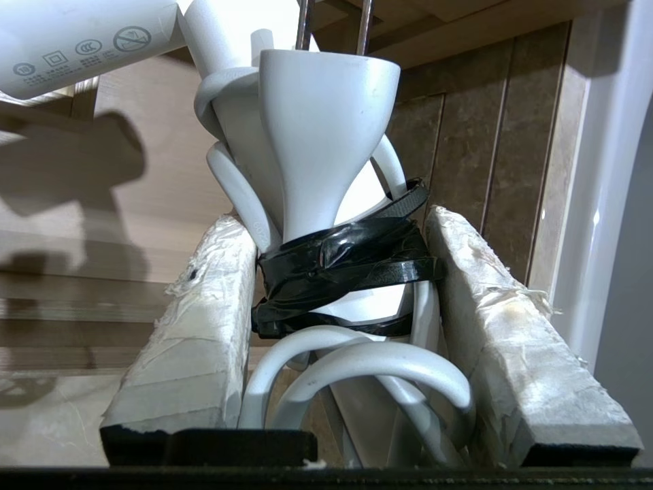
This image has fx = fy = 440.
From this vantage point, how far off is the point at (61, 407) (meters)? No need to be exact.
about 0.64 m

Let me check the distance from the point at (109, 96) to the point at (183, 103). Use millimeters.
about 78 mm

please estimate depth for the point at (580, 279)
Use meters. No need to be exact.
about 0.41 m

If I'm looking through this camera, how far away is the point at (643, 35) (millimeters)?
about 417 mm

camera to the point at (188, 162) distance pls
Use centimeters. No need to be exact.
about 50 cm

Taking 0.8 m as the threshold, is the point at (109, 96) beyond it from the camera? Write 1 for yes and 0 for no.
0

